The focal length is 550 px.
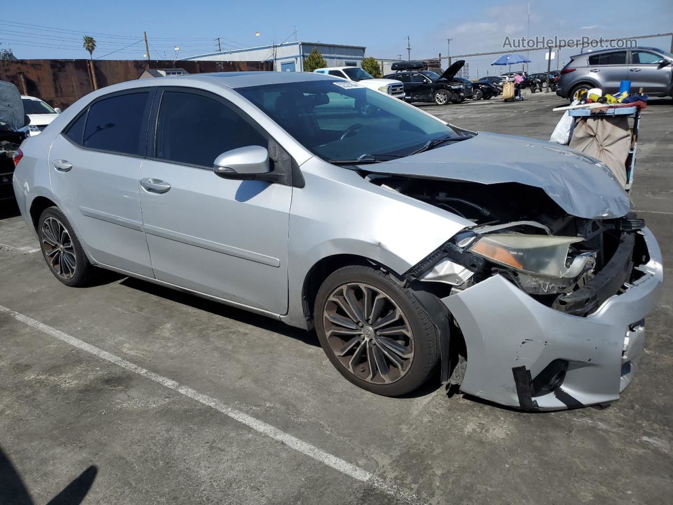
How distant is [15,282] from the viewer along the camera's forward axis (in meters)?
5.19

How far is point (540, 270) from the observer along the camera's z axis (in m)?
2.52

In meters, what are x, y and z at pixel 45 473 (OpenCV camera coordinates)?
(-1.35, 1.02, 2.54)

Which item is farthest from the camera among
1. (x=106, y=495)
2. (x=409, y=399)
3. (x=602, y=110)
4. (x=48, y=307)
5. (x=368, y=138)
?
(x=602, y=110)

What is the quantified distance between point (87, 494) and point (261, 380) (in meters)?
1.10

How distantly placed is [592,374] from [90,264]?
3917 mm

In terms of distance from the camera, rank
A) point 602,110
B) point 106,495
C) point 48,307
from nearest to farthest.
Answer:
point 106,495 → point 48,307 → point 602,110

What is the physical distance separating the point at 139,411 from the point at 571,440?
2.21 metres

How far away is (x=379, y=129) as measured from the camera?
364 centimetres

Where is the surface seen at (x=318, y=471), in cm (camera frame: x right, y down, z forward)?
(-8, 98, 244)

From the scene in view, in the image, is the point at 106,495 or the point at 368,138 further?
the point at 368,138

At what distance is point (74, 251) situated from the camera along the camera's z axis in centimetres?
454

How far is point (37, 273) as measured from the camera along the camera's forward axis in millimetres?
5406

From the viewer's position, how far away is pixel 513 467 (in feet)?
7.82

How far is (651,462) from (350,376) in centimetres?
147

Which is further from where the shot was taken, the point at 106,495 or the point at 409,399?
the point at 409,399

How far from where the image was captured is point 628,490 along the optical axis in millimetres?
2217

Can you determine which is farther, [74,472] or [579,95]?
[579,95]

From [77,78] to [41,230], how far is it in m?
28.7

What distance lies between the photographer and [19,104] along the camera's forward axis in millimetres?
8852

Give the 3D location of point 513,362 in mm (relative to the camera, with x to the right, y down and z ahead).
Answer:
(806, 498, 2482)

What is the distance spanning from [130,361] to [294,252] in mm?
1411

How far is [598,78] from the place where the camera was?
1728cm
